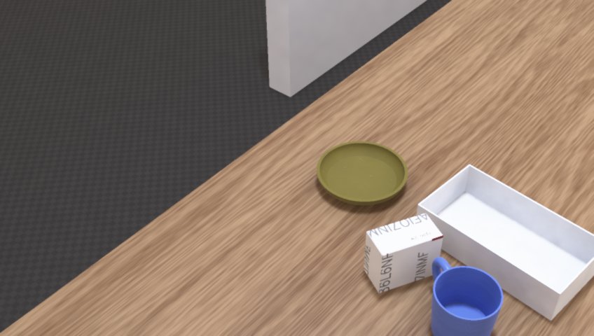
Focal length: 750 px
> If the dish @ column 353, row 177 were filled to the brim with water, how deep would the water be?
0.015 m
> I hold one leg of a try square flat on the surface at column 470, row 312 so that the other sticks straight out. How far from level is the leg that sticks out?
90 deg
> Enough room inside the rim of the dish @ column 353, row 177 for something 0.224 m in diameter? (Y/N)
N
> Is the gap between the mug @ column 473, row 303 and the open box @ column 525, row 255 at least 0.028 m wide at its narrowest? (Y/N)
Y
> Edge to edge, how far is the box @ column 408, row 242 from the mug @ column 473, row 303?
0.008 m
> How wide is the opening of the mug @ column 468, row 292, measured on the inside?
0.068 m
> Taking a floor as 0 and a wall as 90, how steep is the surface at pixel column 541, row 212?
90 deg
